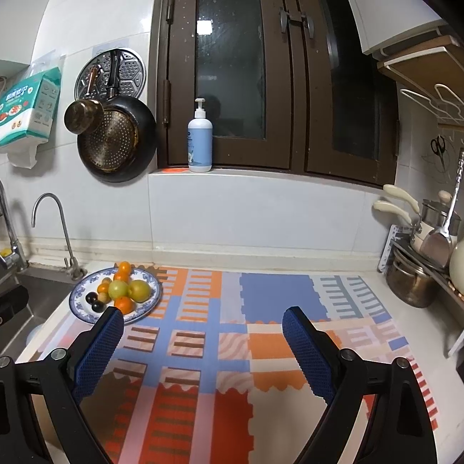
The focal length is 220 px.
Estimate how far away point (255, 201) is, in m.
0.519
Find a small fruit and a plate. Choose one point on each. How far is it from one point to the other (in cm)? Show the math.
Small fruit: at (139, 290), depth ≈ 42.8 cm
Plate: at (79, 306), depth ≈ 40.9 cm
Offset across the image ≈ 14.3 cm
Depth offset = 42.8 - 40.9 = 1.9 cm
Straight-line distance = sqrt(offset across the image^2 + depth offset^2) = sqrt(14.3^2 + 1.9^2) = 14.4 cm
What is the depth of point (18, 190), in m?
0.551
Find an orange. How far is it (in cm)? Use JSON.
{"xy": [123, 303], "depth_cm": 40.3}
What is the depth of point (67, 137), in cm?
47.3
